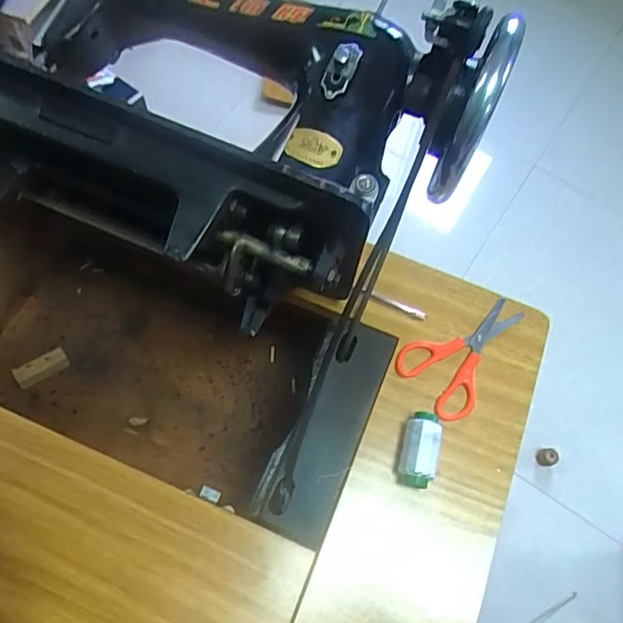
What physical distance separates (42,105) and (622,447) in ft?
4.20

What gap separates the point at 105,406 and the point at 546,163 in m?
1.28

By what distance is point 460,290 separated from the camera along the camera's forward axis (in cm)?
46.0

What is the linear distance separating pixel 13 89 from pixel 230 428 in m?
0.41

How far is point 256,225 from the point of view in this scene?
33.2 cm

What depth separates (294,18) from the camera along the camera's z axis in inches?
14.93

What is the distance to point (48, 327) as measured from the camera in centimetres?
64.9

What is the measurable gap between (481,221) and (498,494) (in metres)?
1.11

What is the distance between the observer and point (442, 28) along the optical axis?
359 millimetres

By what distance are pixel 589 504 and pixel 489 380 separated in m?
0.87

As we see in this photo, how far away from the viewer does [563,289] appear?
129.5cm

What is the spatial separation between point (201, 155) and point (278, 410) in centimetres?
38.1

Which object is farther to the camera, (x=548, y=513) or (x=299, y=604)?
(x=548, y=513)

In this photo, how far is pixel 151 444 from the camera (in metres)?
0.59

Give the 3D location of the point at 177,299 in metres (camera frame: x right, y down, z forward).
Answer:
(-0.170, -0.016, 0.662)

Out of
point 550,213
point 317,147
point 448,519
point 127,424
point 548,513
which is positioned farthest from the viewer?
point 550,213

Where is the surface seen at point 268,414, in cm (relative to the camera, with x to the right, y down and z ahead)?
(-5.1, 12.2, 61.9)

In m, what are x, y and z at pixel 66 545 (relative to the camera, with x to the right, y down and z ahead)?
(-0.171, 0.163, 0.366)

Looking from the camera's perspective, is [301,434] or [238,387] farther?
[238,387]

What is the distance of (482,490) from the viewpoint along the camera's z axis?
0.40m

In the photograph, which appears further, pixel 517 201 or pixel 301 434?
pixel 517 201

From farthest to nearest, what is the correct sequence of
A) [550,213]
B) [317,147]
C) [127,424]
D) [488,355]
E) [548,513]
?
[550,213], [548,513], [127,424], [488,355], [317,147]

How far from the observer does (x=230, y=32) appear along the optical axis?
43.2 cm
